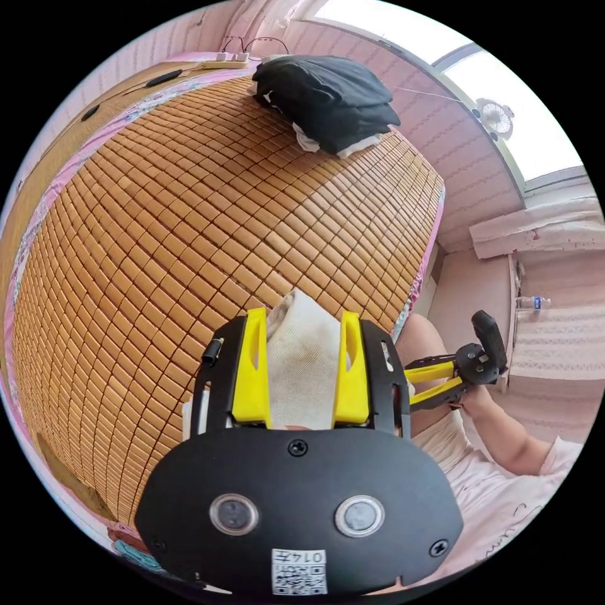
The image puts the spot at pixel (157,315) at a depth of 19.7cm.
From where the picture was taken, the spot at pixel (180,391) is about 19.7cm away.
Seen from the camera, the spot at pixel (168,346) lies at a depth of 19.9cm.
